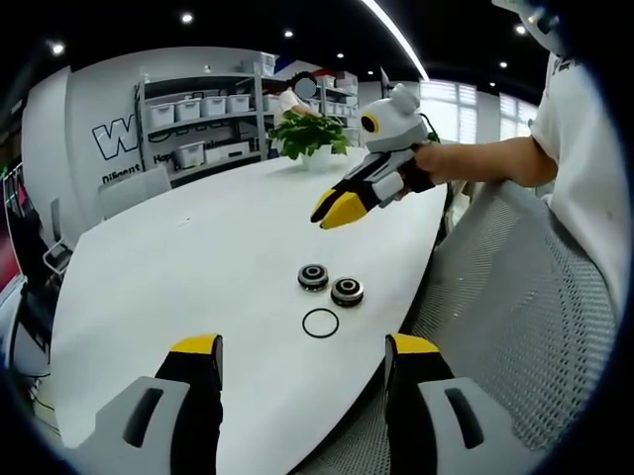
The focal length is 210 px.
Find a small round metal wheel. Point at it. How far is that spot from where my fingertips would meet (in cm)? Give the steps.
Where the fingertips would meet: pixel (318, 339), depth ≈ 11.6 cm
Small round metal wheel: pixel (347, 294), depth ≈ 25.1 cm
Forward = object depth − fingertip depth = 25.1 − 11.6 = 13.5 cm
Right of the fingertips ≈ 4.0 cm
Down from the fingertips ≈ 0.7 cm
Straight-line distance = √(forward² + right² + down²) = √(13.5² + 4.0² + 0.7²) = 14.1 cm
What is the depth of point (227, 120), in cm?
219.2
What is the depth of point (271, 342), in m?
0.211
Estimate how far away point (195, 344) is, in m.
0.084
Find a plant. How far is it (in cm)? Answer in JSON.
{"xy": [302, 134], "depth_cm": 84.8}
